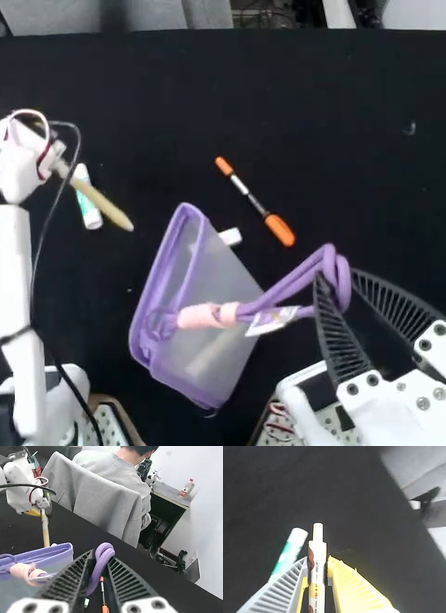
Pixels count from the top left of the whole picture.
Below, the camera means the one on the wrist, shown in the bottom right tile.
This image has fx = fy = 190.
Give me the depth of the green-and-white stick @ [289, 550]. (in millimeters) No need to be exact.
roughly 258 mm
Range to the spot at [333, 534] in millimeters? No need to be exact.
roughly 307 mm
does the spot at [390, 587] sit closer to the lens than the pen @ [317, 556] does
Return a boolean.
false
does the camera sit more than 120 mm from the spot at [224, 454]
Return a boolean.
true
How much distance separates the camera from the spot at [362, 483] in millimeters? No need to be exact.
roughly 348 mm
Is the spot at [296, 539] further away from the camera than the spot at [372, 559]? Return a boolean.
false
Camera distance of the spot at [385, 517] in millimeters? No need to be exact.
roughly 370 mm
